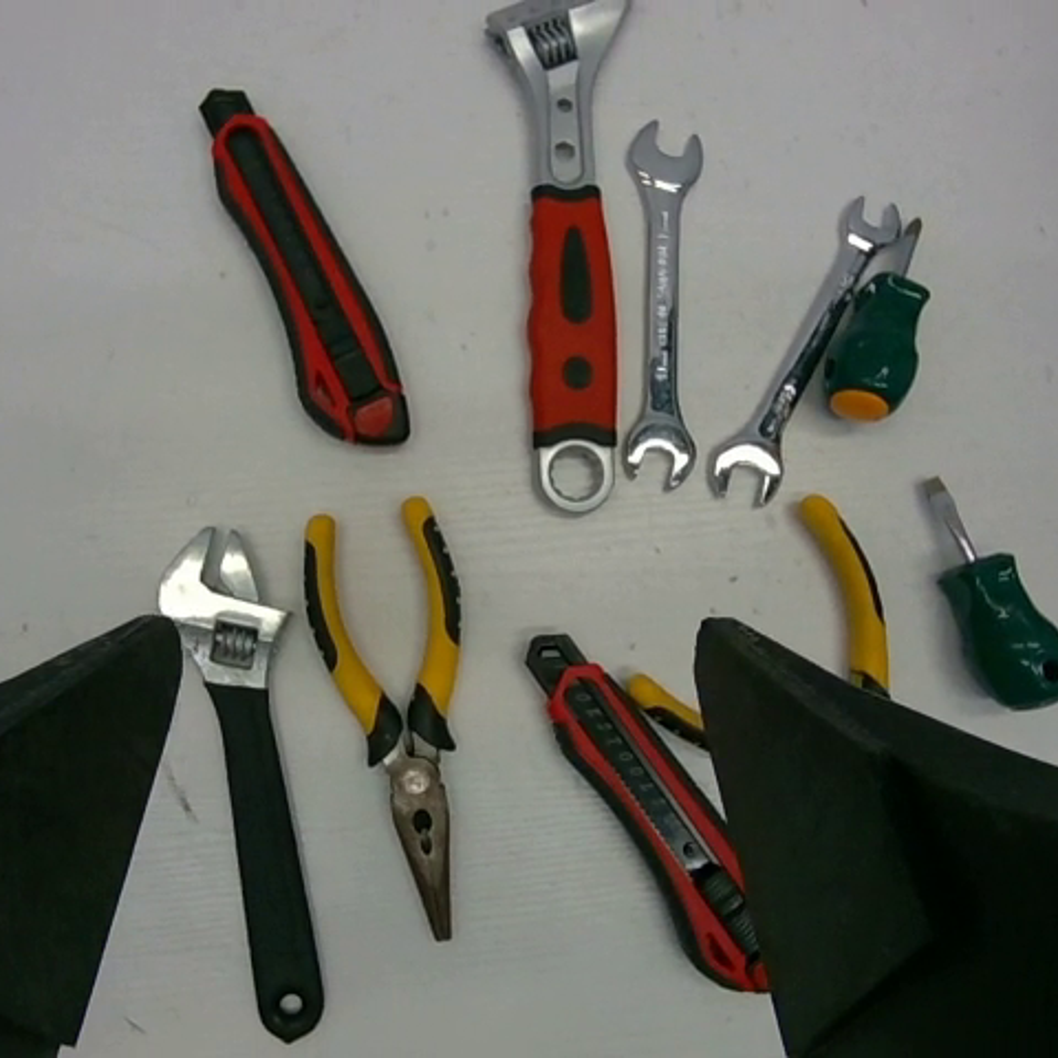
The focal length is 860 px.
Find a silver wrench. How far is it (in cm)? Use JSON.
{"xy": [662, 175], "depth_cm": 36.2}
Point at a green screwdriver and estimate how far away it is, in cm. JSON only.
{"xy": [1015, 649], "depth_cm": 32.3}
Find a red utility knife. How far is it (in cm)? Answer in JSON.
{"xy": [347, 375], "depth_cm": 32.7}
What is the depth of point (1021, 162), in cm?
37.8
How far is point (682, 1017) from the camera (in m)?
0.326
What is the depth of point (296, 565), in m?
0.336
